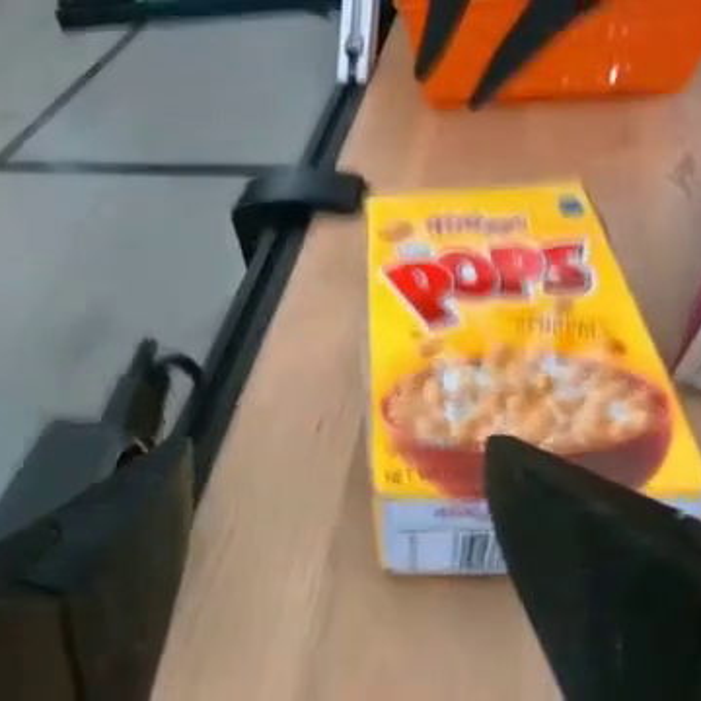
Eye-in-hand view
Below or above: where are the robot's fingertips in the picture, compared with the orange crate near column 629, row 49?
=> In the picture, the robot's fingertips are below the orange crate near column 629, row 49.
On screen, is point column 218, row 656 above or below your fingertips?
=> Point column 218, row 656 appears below the fingertips in the photo.
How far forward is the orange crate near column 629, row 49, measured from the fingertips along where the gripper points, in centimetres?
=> Close to 23.1 cm.
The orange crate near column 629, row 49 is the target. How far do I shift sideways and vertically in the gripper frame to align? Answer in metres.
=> It's 0.156 m right and 0.087 m up.
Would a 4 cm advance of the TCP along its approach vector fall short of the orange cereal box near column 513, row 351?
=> yes
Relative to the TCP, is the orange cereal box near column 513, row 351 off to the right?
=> yes
